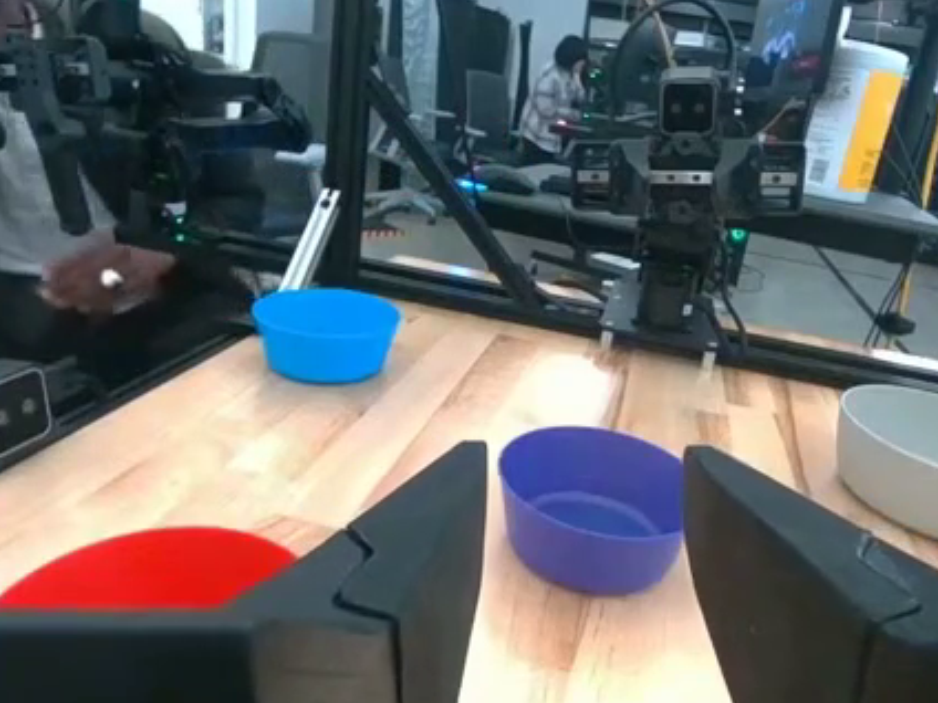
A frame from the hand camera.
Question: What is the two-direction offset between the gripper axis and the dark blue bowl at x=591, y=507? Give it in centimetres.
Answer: Shift 2.7 centimetres to the right and 19.8 centimetres down.

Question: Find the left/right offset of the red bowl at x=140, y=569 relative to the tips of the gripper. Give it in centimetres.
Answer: Maybe 17.5 centimetres to the left.

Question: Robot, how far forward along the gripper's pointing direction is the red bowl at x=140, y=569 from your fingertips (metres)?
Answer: 0.153 metres from the fingertips.

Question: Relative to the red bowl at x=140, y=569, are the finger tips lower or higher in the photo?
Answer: The finger tips are higher in the photo.

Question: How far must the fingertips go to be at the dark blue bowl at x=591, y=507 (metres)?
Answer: It measures 0.356 metres.

